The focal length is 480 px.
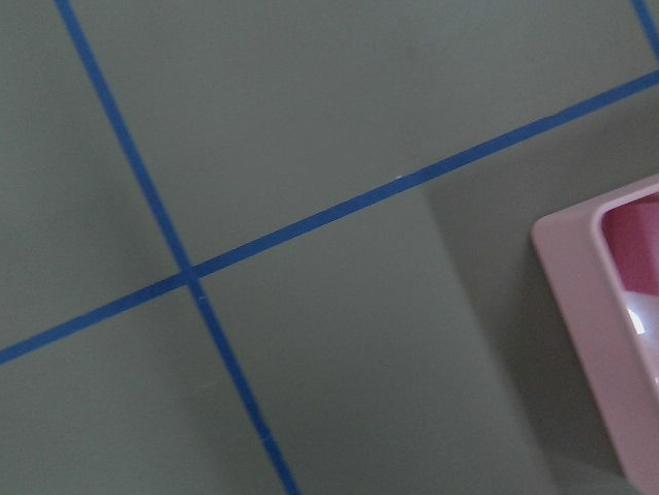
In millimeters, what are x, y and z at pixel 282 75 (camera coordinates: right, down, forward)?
(-35, -129, 360)

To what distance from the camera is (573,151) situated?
1.200ft

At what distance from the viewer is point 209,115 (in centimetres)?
36.0

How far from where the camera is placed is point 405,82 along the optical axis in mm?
362

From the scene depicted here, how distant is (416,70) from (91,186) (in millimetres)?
260

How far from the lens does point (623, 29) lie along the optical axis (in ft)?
1.190

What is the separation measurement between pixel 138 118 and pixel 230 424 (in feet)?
0.795

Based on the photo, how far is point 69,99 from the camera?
1.172 feet

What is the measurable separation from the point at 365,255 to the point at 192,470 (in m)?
0.213

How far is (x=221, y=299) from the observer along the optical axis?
36.5 centimetres

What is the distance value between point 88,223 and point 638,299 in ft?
1.389

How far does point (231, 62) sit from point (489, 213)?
22.5cm

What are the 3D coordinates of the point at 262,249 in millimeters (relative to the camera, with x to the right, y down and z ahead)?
(-51, 2, 365)

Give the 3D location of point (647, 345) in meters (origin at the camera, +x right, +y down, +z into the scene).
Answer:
(0.247, 0.076, 0.371)

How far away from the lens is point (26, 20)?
0.354m

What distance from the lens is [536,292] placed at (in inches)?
14.56

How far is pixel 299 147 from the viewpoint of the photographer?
362mm

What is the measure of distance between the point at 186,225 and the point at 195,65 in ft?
0.393
